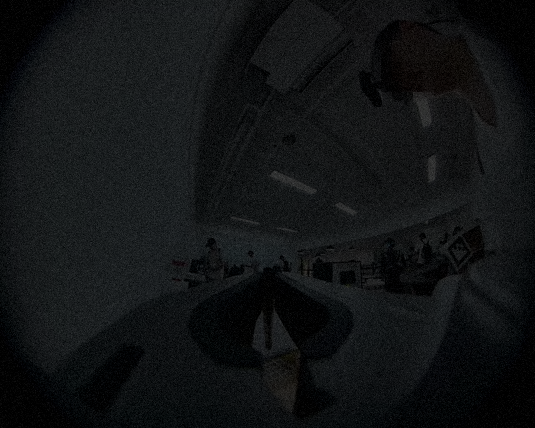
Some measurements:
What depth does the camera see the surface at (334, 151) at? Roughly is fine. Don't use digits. Two hundred sixty-five centimetres
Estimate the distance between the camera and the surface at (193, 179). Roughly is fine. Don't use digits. One hundred eighty-four centimetres
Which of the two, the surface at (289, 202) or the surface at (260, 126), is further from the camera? The surface at (289, 202)
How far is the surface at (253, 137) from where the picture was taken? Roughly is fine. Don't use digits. Two hundred fifty-six centimetres
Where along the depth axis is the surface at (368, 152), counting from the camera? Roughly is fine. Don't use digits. Two hundred thirty-five centimetres
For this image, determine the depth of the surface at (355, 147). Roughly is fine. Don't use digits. Two hundred thirty-two centimetres
